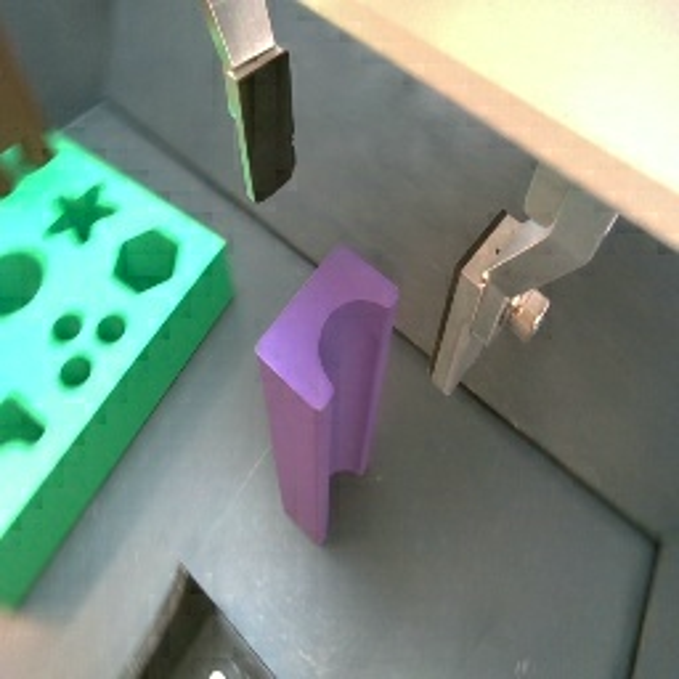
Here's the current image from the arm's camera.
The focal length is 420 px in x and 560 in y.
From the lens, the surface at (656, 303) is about 26.8 cm away.
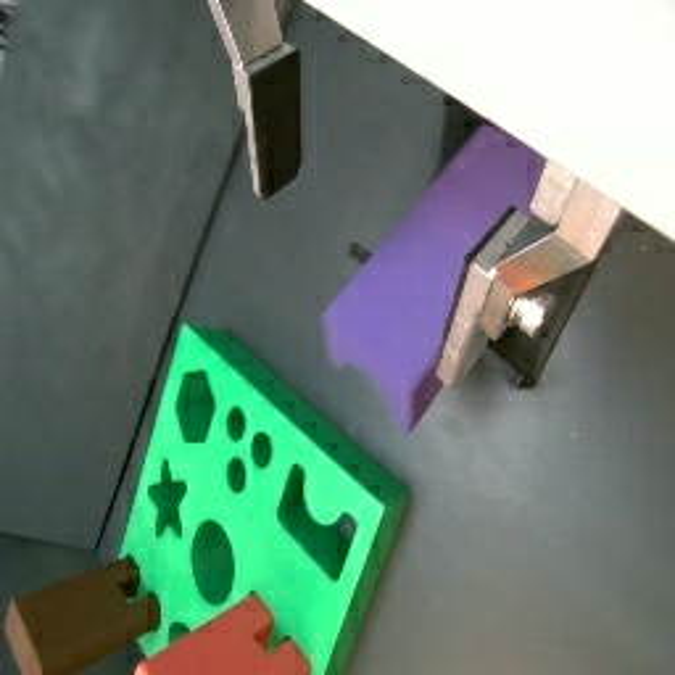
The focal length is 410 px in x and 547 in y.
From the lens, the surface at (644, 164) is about 5.6 cm away.
